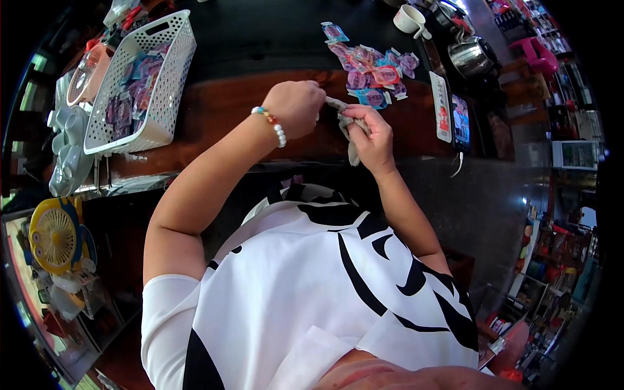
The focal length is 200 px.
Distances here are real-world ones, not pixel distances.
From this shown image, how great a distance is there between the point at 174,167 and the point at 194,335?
317mm

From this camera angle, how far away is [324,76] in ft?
1.141

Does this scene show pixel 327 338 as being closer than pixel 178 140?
Yes

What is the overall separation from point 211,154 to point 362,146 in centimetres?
22.3

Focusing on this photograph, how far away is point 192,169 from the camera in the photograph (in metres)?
0.217

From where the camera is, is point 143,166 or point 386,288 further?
point 143,166

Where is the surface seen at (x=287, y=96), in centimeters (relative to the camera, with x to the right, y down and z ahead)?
(-2.4, -13.6, 24.1)

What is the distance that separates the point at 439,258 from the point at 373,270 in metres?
0.199

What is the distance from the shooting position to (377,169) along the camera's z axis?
32.0cm

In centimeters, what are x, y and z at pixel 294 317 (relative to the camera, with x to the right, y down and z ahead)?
(-1.1, 11.2, 16.7)

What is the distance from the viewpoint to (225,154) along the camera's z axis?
8.76 inches

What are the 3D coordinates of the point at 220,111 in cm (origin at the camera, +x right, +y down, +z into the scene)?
(-16.5, -17.2, 33.9)

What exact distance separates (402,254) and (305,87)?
0.258 m

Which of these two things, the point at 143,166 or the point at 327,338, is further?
the point at 143,166

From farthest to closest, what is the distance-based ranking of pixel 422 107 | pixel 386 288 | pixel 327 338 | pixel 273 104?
1. pixel 422 107
2. pixel 273 104
3. pixel 386 288
4. pixel 327 338

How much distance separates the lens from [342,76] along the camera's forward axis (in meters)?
0.351

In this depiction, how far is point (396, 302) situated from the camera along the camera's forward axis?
0.578 feet

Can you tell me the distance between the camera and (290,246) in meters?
0.223

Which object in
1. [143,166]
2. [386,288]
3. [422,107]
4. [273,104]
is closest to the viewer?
[386,288]

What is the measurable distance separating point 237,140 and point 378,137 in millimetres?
215

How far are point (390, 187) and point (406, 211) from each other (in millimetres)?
53

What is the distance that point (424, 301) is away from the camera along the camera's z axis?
0.575 ft

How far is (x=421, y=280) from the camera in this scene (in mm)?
199
